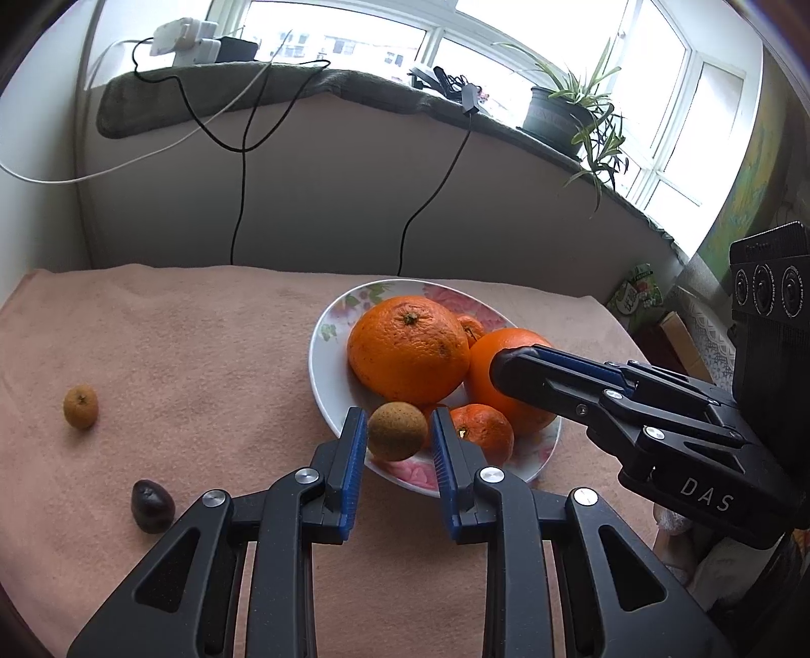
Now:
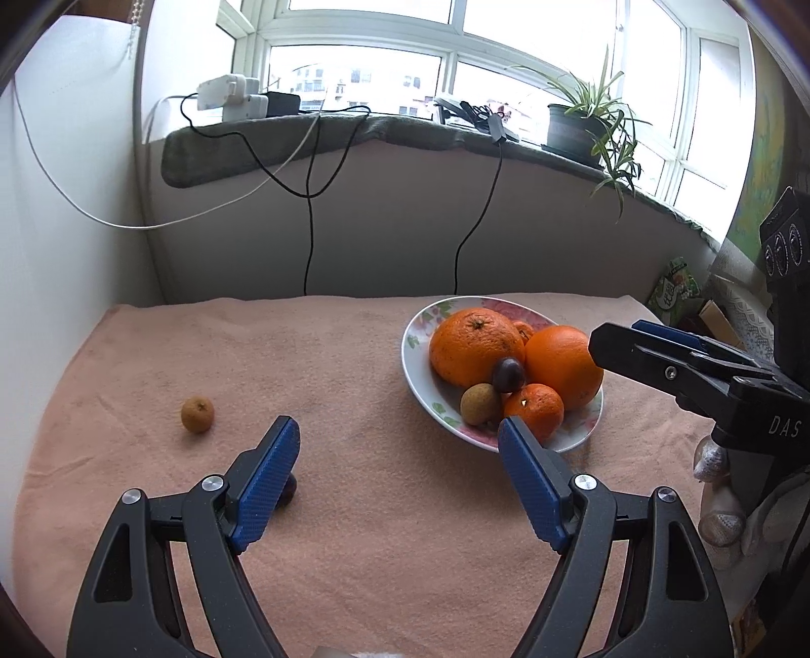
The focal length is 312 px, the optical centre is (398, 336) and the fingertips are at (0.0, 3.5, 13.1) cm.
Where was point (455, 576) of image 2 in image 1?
[364, 634]
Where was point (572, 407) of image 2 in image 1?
[523, 432]
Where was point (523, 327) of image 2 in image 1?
[471, 324]
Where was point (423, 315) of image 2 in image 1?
[348, 298]
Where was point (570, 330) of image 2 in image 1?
[526, 335]
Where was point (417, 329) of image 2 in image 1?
[337, 316]
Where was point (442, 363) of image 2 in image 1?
[360, 365]
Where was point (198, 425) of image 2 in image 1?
[79, 421]
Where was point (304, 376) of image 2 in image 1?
[198, 366]
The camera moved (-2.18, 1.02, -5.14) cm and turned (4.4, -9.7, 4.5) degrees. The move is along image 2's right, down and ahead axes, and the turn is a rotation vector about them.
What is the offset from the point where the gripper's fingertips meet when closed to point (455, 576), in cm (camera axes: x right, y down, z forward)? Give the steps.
In image 1: (364, 634)
Lens distortion: too large to triangulate
Depth ~ 13.5 cm
Right of the camera ~ 3.2 cm
Down from the camera ~ 13.5 cm
From the fingertips = (right, down, depth) - fingertips = (3.2, 13.5, 13.5) - (0.0, 3.5, 13.1) = (3.2, 10.0, 0.4) cm
Would closing now pinch that exact spot? no
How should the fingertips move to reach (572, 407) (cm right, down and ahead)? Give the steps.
In image 1: (523, 432)
Lens distortion: significant, but it mostly cancels in the depth
Without the rotation = (523, 432) rotated by (-4.4, 9.7, -4.5) degrees = (603, 456)
Parallax in y = 456 - 407 = 49 px
Pixels from centre = 456 - 336 = 120 px
Depth = (focal length * move down - pixels from centre * move ahead) / parallax = (312 * 1.02 - 120 * (-5.14)) / 49 = (318.24 - (-616.8)) / 49 = 935.04 / 49 = 19.1 cm
Right of the camera ~ 12.2 cm
Down from the camera ~ 5.0 cm
From the fingertips = (right, down, depth) - fingertips = (12.2, 5.0, 19.1) - (0.0, 3.5, 13.1) = (12.2, 1.5, 6.0) cm
Would closing now pinch that exact spot? no
